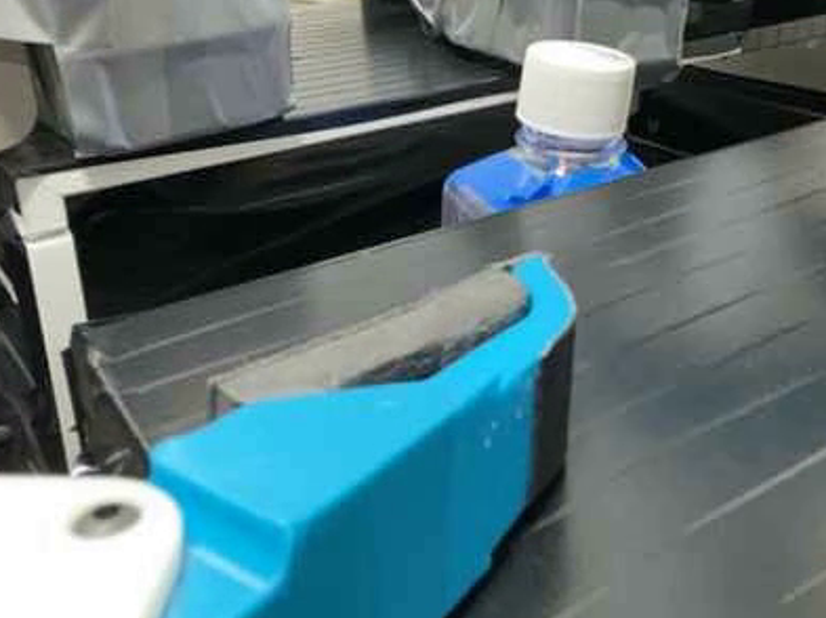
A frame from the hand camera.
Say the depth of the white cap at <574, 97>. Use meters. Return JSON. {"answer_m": 0.312}
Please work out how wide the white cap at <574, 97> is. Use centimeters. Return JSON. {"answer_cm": 3.9}
